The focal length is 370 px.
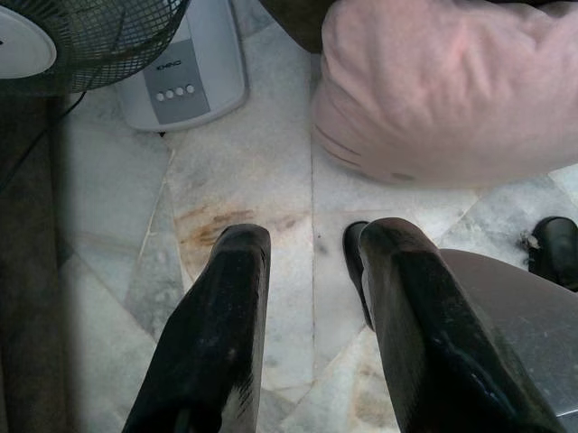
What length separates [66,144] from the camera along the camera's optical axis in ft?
2.336

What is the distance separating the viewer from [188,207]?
67.4 cm

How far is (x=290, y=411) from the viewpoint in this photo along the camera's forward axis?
65.1 centimetres

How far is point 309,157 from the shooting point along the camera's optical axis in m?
0.631

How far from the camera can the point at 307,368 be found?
64.1cm

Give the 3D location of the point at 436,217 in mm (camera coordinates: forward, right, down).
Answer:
(617, 248, 8)

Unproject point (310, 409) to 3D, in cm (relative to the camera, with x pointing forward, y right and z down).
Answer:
(64.6, 3.5, 35.4)

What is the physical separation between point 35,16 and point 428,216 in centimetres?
56.9

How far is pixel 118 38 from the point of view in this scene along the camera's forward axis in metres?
0.327

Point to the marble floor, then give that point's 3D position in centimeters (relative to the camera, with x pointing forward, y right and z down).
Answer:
(244, 199), at (65.9, -8.4, -2.4)

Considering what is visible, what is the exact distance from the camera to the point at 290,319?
2.116ft

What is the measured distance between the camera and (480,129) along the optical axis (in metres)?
0.346

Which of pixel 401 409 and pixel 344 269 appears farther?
pixel 344 269

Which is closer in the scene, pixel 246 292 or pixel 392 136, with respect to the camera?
pixel 246 292

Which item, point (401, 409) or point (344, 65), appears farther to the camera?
point (344, 65)

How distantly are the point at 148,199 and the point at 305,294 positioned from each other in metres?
0.343

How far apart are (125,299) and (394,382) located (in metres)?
0.727

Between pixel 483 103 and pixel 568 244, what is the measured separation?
0.399 metres
